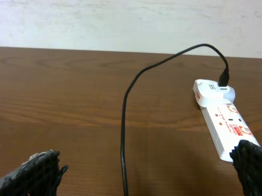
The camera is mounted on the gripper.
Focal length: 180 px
From the tips of the fingers, how far is it to the strip at pixel (228,126)? Report lengths in mm. Roughly is fine.
Answer: 239 millimeters from the fingertips.
